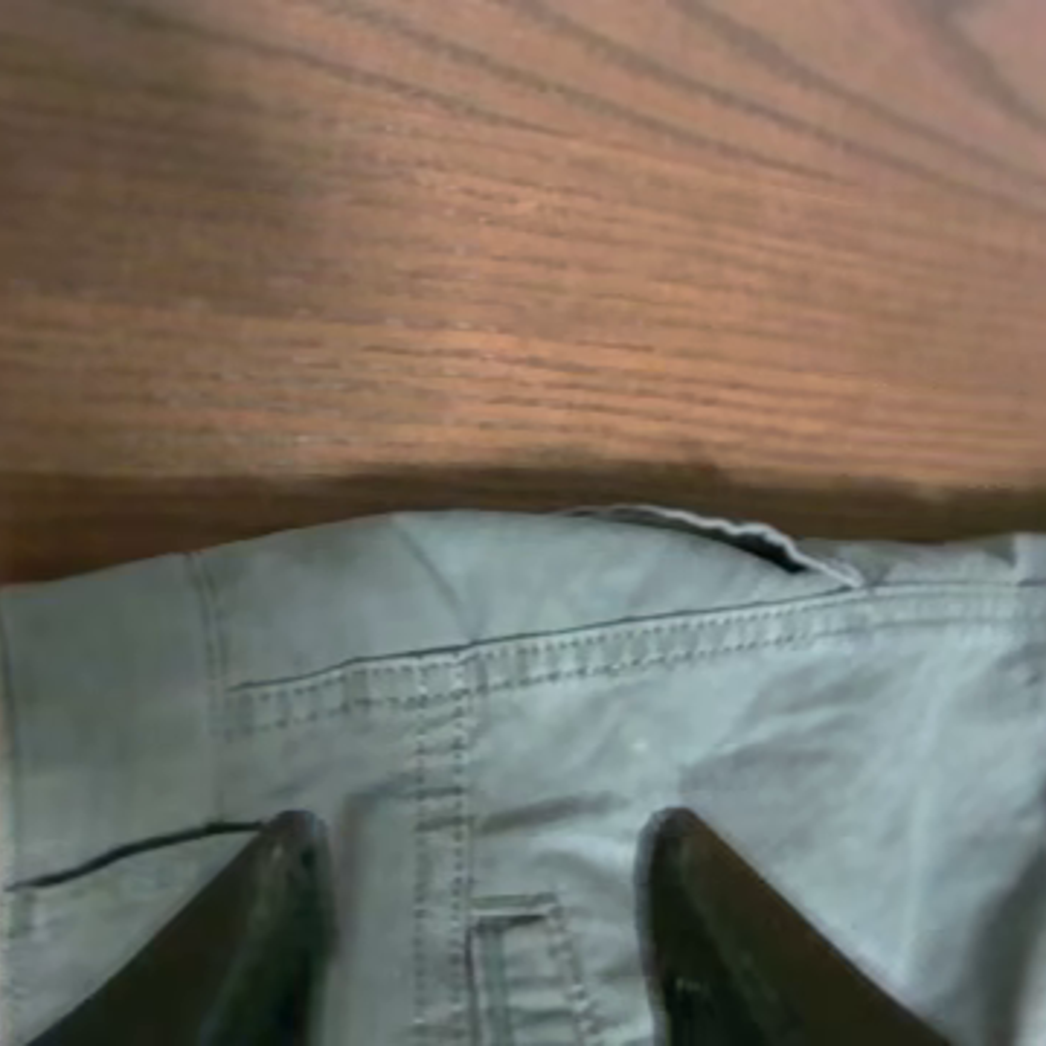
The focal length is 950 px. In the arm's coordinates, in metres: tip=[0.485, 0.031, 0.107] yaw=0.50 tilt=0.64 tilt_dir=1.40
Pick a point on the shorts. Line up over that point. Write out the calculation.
Shorts: pixel (771, 759)
Going straight down, the gripper lands at: (273, 713)
Gap right in the image ~ 0.118 m
Gap up in the image ~ -0.018 m
Image right, in the arm's axes = (cos(yaw), sin(yaw)) = (cos(0.50), sin(0.50)) = (0.878, 0.479)
Image up, in the arm's axes = (-sin(yaw), cos(yaw)) = (-0.479, 0.878)
Move = gap right * image right + gap up * image up = 0.118 * (0.878, 0.479) + (-0.018) * (-0.479, 0.878) = (0.112, 0.041) m
New position = tip + move = (0.485, 0.031) + (0.112, 0.041) = (0.597, 0.072) m
Length of the move = sqrt(0.112**2 + 0.041**2) = 0.119 m
Lined up already (within 0.02 m)? 0.119 >= 0.02, so no
